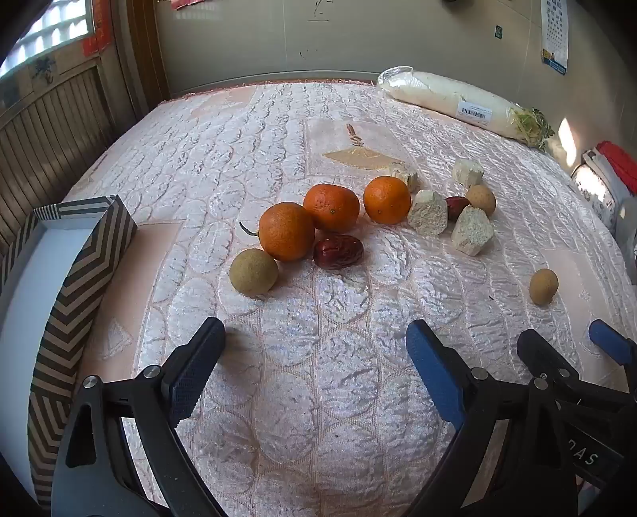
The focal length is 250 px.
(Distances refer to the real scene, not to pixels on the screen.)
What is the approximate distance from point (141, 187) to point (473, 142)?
0.417 meters

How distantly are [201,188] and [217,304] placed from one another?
115 mm

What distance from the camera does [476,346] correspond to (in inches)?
4.26

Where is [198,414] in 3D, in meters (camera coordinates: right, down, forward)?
(-0.056, 0.074, 0.090)

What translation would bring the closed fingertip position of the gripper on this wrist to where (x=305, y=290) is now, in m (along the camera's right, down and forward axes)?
(-0.005, -0.019, 0.002)

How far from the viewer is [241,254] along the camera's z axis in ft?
0.402

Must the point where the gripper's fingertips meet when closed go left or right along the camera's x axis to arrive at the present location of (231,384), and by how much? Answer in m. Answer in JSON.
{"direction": "left", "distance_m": 0.040}

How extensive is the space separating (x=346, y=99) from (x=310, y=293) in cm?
34.5

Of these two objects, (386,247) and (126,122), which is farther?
(126,122)

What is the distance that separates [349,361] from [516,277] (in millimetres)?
137

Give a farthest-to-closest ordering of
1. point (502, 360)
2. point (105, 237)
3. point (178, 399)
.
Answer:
point (105, 237) > point (502, 360) > point (178, 399)

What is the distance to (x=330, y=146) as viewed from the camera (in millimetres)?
229

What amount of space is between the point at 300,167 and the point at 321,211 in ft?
0.282

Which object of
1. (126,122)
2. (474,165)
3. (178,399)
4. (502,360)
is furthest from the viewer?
(126,122)

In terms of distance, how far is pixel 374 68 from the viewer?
0.530 m

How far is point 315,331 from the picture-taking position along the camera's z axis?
11.8cm

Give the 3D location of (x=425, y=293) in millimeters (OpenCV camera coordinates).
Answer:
(63, 19, 130)

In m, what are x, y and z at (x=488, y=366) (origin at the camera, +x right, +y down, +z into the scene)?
(0.095, 0.059, 0.100)

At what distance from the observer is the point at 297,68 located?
1.763 ft

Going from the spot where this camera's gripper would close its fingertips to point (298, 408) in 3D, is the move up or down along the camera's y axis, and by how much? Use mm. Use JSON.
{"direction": "down", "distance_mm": 32}

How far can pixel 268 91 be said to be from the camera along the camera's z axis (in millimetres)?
370

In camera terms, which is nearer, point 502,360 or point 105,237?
point 502,360

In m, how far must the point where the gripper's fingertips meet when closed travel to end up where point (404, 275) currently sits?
0.059

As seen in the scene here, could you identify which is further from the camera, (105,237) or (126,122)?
(126,122)

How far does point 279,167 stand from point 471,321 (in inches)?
7.42

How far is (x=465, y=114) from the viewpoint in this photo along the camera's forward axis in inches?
11.41

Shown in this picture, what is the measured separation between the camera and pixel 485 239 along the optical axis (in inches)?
5.40
